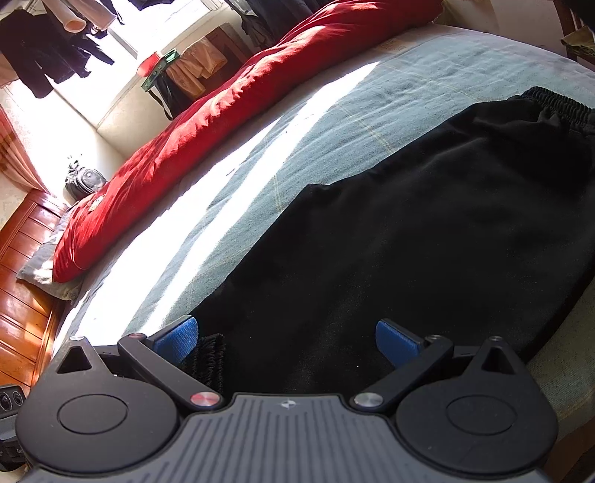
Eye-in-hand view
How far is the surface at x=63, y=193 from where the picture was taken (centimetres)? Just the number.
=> 141.4
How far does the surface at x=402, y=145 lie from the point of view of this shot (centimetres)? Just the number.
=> 29.1
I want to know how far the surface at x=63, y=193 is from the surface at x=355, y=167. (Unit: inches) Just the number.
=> 79.4
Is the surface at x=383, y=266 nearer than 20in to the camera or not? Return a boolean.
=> True
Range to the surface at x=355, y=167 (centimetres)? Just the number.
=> 31.4
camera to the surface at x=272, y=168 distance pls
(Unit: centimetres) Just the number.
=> 44.3
